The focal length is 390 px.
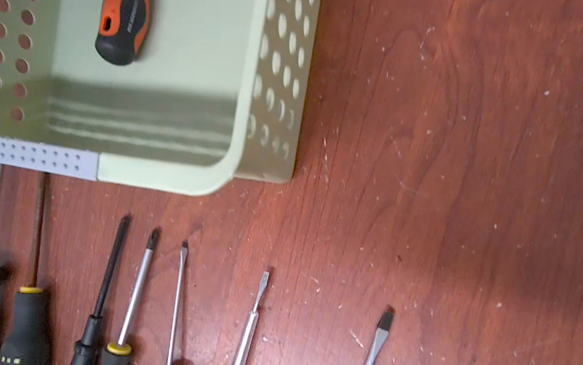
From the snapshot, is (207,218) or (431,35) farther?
(207,218)

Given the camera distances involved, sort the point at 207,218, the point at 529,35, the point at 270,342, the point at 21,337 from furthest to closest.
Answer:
the point at 21,337, the point at 207,218, the point at 270,342, the point at 529,35

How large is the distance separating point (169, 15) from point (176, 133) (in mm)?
69

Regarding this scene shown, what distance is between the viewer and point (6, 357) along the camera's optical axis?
0.846 ft

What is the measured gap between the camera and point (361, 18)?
0.722ft

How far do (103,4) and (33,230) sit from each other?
15.4cm

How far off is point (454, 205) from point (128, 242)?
0.204 meters

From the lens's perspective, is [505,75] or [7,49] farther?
[7,49]

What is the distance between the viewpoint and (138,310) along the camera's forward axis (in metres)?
0.253

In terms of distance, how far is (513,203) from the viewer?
182 mm

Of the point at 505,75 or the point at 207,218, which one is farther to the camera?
the point at 207,218

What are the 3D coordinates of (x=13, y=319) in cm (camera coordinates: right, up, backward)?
(-19.0, -8.9, -26.9)

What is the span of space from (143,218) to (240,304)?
85mm

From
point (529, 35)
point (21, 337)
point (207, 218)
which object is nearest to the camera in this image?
point (529, 35)

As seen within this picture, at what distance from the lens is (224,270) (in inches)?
9.18

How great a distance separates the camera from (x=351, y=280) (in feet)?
0.672

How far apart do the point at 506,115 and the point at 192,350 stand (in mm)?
216

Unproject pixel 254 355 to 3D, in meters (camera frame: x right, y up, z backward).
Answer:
(-0.022, -0.096, -0.221)

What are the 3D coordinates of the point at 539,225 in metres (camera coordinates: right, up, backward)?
(0.120, -0.019, -0.177)

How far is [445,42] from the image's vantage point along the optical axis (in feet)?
0.667

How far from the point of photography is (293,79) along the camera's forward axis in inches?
7.81

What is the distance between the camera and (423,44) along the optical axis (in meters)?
0.207

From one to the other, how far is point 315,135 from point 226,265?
89 mm
